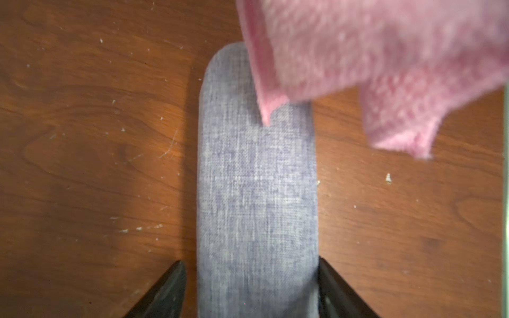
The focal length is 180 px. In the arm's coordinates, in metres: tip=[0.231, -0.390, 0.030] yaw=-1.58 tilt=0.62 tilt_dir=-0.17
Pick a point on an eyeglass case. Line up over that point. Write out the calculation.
Eyeglass case: pixel (256, 192)
Spot straight below the gripper: (251, 263)
Error right in the picture: about 0.000 m
Error up in the picture: about 0.035 m
Picture right, in the arm's axes = (cos(yaw), sin(yaw)) = (cos(-1.58), sin(-1.58)) = (-0.009, -1.000)
Picture up, in the arm's axes = (-sin(yaw), cos(yaw)) = (1.000, -0.009)
Move = error right * picture right + error up * picture up = 0.000 * (-0.009, -1.000) + 0.035 * (1.000, -0.009) = (0.035, 0.000) m
Target = tip + move = (0.231, -0.390) + (0.035, 0.000) = (0.266, -0.390) m
Length of the move = sqrt(0.035^2 + 0.000^2) = 0.035 m
Already lined up (within 0.02 m)? 0.035 >= 0.02, so no
